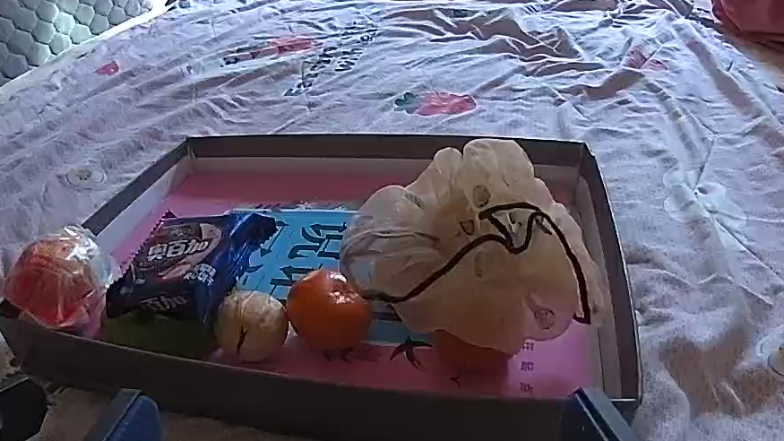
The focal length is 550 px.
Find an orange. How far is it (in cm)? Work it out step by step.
Pixel: (326, 309)
Endpoints: (298, 279), (356, 344)
Span in pixels = sqrt((356 - 298)^2 + (344 - 279)^2) = 87 px
Physical span: about 3.8 cm
Depth = focal length * physical span / span in pixels = 550 * 3.8 / 87 = 24.0 cm
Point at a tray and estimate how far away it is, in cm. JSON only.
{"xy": [386, 398], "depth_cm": 18.8}
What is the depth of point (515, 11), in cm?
70.7
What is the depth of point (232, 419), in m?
0.218
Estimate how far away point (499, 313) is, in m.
0.189
